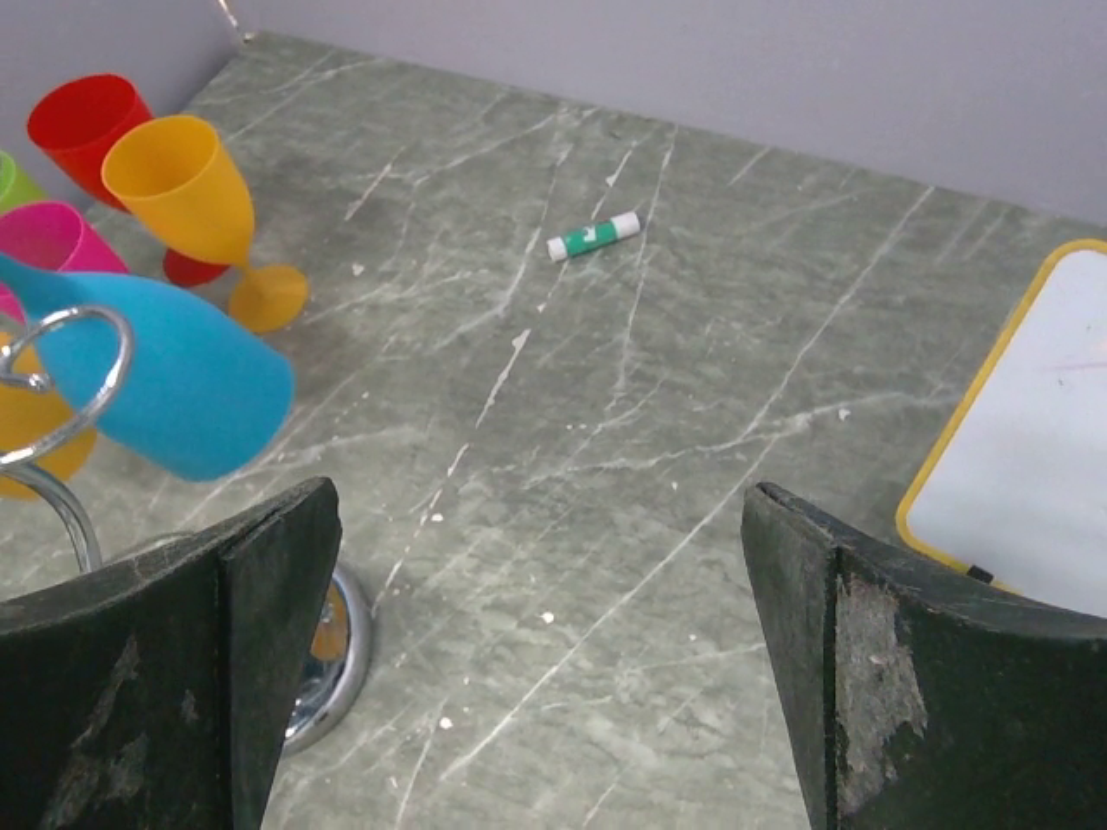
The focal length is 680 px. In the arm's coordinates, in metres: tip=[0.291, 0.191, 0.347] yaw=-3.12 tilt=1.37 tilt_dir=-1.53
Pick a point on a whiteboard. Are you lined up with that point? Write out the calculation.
Whiteboard: at (1005, 500)
Spot straight below the gripper: (621, 674)
Gap right in the image ≈ 0.243 m
Gap up in the image ≈ 0.091 m
Image right, in the arm's axes = (cos(yaw), sin(yaw)) = (cos(-3.12), sin(-3.12)) = (-1.000, -0.022)
Image up, in the arm's axes = (-sin(yaw), cos(yaw)) = (0.022, -1.000)
Move = gap right × image right + gap up × image up = 0.243 × (-1.000, -0.022) + 0.091 × (0.022, -1.000) = (-0.241, -0.096) m
Goal = tip + move = (0.291, 0.191) + (-0.241, -0.096) = (0.050, 0.095) m
Distance to move = √((-0.241)² + (-0.096)²) = 0.259 m
Lined up (within 0.02 m)? 0.259 ≥ 0.02, so no
